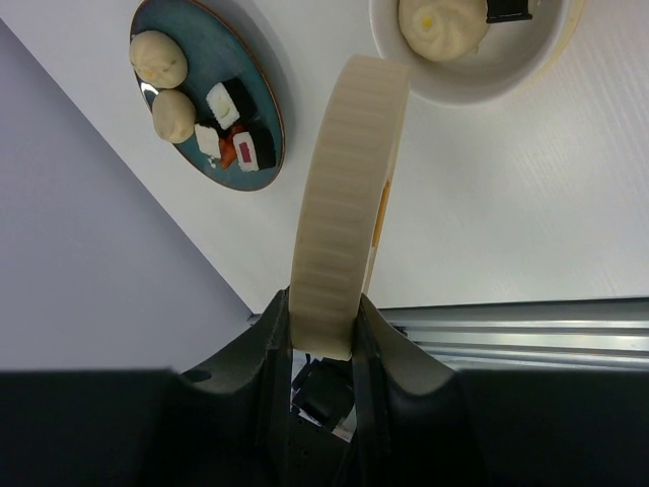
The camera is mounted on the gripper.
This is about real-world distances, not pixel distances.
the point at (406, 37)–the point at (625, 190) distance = 0.19 metres
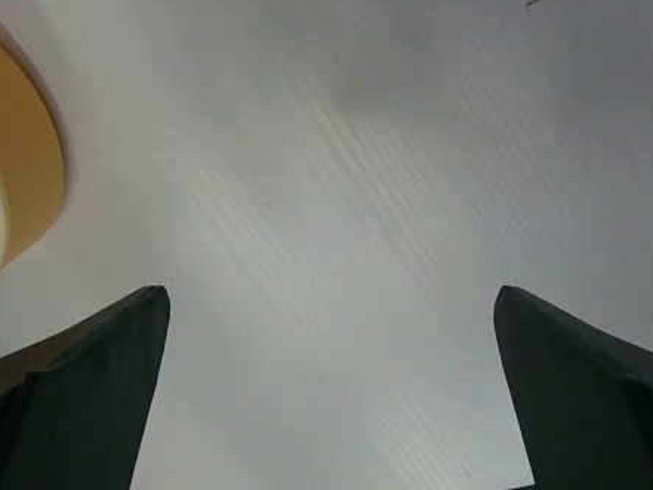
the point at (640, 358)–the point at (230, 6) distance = 0.16 metres
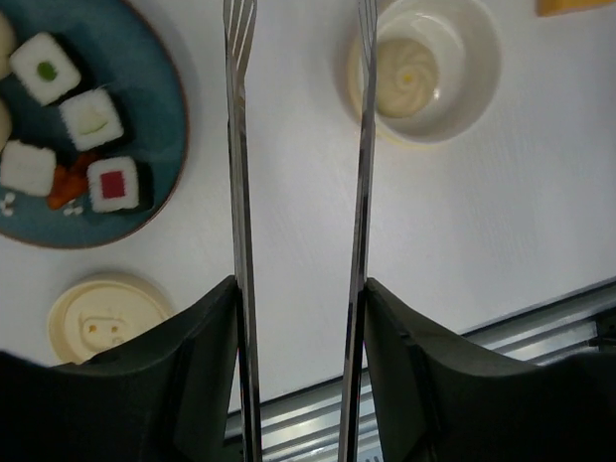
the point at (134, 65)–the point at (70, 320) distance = 0.24 metres
